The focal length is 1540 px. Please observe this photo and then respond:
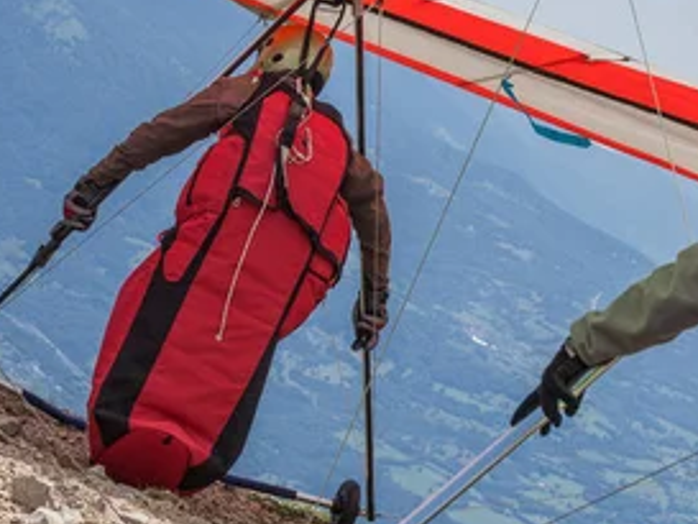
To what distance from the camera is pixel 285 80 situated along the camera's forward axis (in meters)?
6.06

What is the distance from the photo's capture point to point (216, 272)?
5672 millimetres

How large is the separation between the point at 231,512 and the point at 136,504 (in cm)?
102

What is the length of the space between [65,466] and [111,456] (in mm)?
512

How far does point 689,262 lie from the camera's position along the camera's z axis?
9.52 feet

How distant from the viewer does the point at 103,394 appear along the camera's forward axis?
5.60m

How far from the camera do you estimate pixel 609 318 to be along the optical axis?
9.92ft

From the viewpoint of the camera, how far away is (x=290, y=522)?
7.42m

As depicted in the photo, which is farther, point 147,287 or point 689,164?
point 689,164

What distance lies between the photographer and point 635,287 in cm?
300

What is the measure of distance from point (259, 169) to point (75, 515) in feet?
4.74

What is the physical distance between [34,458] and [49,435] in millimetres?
889

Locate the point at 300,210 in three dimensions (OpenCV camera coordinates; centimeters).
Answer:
(-18, -19, 584)

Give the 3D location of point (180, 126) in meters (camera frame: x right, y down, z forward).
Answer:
(-0.64, -0.52, 5.96)

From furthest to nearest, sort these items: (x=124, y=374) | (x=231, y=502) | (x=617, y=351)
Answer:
(x=231, y=502), (x=124, y=374), (x=617, y=351)

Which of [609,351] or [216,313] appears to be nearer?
[609,351]

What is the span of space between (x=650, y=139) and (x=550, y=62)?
112cm

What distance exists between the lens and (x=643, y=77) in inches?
321

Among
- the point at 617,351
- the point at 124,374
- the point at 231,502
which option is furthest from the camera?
the point at 231,502

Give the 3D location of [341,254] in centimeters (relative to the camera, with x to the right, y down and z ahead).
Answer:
(-3, -3, 603)

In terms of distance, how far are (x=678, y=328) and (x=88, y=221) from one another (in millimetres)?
3831

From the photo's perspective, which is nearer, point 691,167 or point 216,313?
point 216,313

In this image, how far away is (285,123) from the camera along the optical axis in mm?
5846
